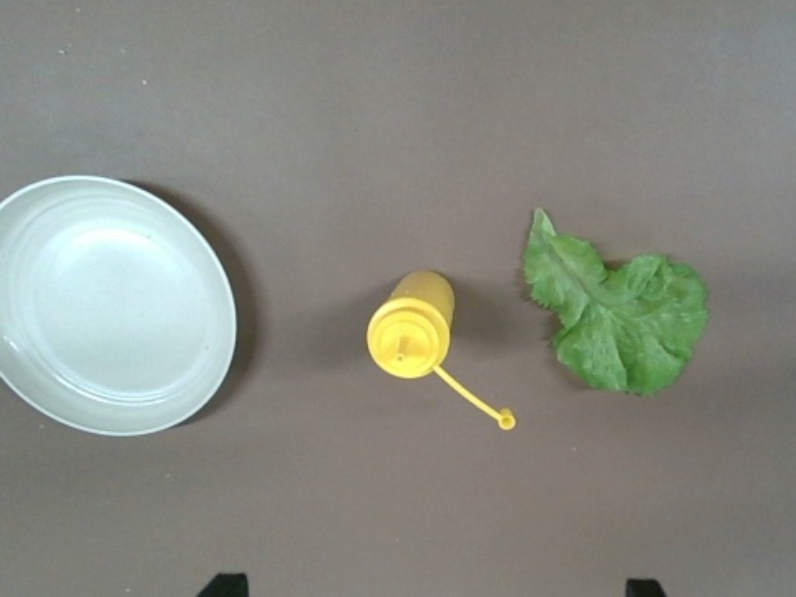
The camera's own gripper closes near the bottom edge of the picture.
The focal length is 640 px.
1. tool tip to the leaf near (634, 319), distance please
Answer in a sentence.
Distance from the claw tips to the leaf near (634, 319) is estimated at 14.6 inches.
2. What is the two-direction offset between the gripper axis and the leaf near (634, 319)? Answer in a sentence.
In gripper coordinates, pointing the fingers straight at the leaf near (634, 319) calls for a shift of 5.1 inches to the right and 2.0 inches up.
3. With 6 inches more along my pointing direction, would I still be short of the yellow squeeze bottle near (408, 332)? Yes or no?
yes
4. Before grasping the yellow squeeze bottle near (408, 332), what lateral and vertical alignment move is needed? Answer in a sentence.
The sideways and vertical offset from the gripper's axis to the yellow squeeze bottle near (408, 332) is 1.2 inches to the left and 2.0 inches up.
